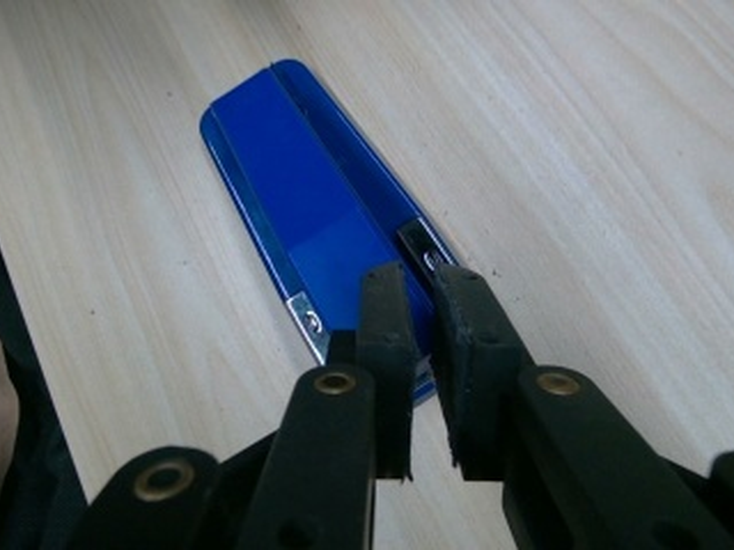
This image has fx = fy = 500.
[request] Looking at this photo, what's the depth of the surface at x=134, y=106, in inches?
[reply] 8.3 inches or so.
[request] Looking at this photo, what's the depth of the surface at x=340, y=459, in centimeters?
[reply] Estimated at 5.8 centimeters.
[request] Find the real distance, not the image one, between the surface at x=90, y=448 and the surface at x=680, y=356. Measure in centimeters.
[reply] It comes to 20.4 centimeters.
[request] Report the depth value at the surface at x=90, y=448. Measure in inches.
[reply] Depth: 7.2 inches.
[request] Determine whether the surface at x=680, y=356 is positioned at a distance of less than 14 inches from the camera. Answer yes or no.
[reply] Yes
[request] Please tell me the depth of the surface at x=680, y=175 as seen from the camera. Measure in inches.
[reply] 6.5 inches or so.
